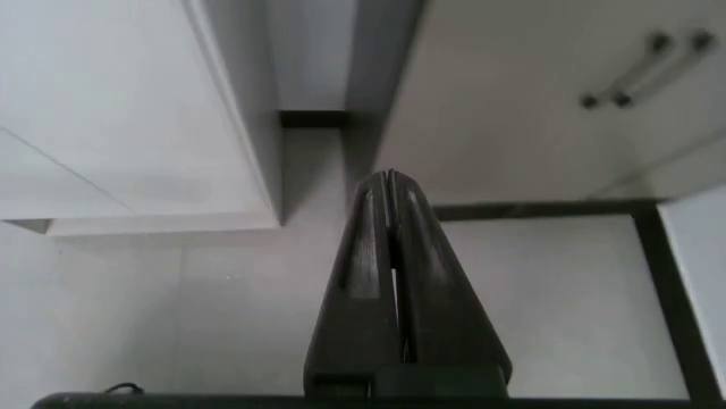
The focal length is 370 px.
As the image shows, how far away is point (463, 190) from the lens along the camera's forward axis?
81.7cm

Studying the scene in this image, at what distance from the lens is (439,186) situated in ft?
2.519
